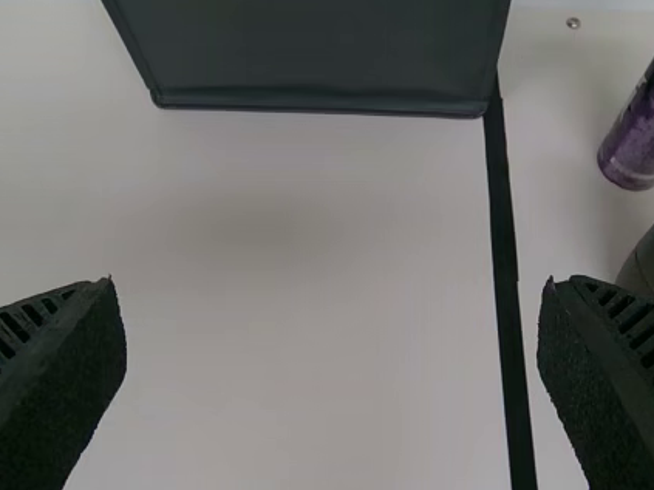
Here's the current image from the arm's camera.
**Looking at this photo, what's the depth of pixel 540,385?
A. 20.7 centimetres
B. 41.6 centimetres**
B. 41.6 centimetres

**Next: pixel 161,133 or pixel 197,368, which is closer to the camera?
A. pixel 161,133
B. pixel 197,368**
B. pixel 197,368

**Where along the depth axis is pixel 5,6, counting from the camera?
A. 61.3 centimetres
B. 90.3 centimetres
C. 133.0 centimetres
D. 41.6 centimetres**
A. 61.3 centimetres

